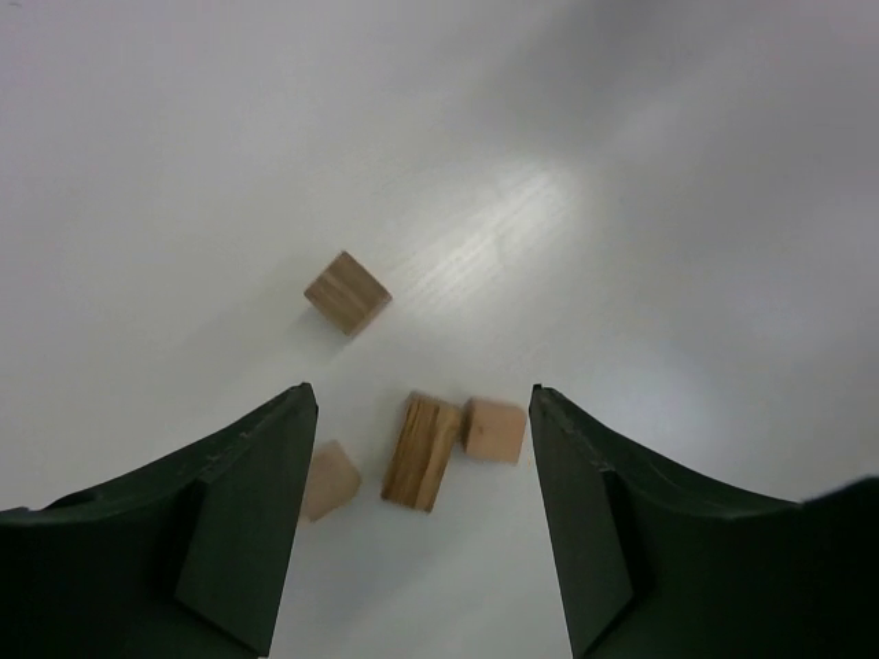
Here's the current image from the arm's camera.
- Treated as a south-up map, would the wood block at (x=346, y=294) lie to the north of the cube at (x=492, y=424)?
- no
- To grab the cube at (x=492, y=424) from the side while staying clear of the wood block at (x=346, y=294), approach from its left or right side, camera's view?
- right
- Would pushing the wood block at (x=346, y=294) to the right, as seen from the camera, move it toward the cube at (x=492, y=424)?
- yes
